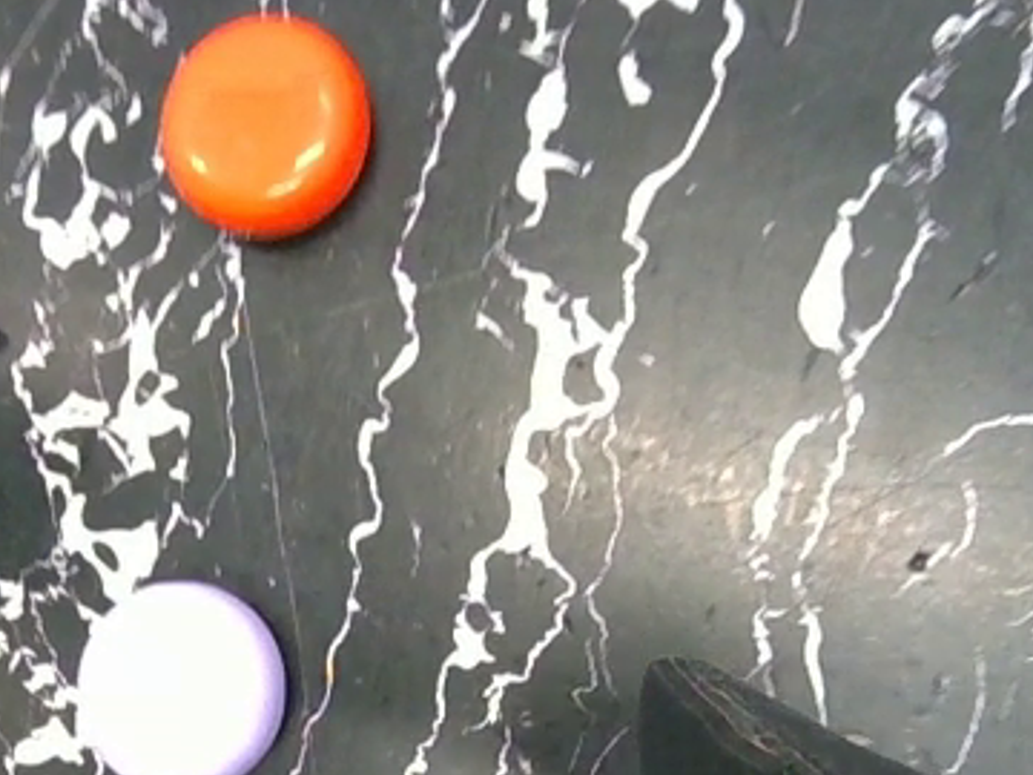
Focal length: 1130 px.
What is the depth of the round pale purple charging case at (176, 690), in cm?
26.7
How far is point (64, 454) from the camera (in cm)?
28.5
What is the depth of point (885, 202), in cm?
23.7
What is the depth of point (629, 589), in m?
0.248
